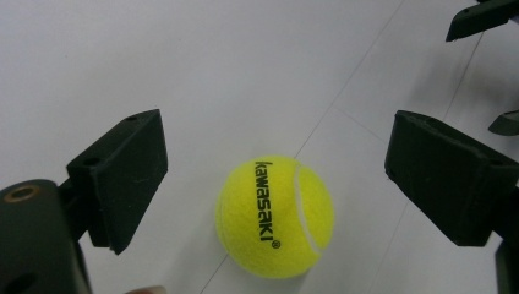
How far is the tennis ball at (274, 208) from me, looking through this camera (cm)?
12

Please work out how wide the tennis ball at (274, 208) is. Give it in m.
0.06

